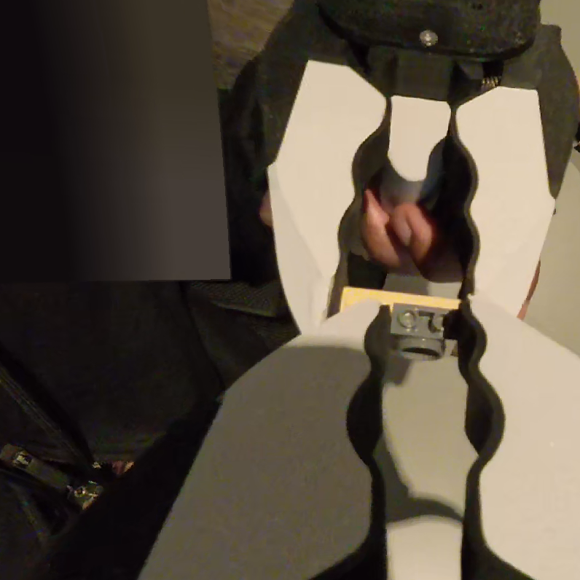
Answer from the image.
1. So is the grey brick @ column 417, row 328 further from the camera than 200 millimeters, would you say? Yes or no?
no
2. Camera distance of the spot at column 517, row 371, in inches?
3.7 inches
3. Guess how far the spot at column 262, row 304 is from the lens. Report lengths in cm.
49.7 centimeters
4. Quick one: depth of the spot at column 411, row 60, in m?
0.189 meters
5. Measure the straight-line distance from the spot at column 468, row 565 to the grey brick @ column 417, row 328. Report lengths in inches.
2.8 inches
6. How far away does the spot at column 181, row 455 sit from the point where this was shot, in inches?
3.4 inches
